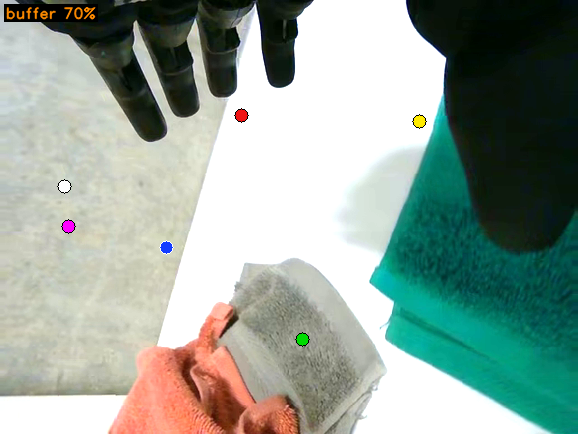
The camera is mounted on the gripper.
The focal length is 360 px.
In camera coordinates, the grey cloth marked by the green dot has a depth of 24.7 cm.
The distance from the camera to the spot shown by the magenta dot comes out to 54.0 cm.
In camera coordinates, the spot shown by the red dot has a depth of 54.1 cm.
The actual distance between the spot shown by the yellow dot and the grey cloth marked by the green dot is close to 16.5 cm.
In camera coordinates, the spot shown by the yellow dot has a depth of 22.7 cm.
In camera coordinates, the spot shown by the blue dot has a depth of 61.7 cm.
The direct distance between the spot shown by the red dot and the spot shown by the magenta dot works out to 31.4 cm.
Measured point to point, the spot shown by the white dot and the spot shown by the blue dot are 18.2 cm apart.
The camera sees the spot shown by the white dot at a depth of 53.0 cm.
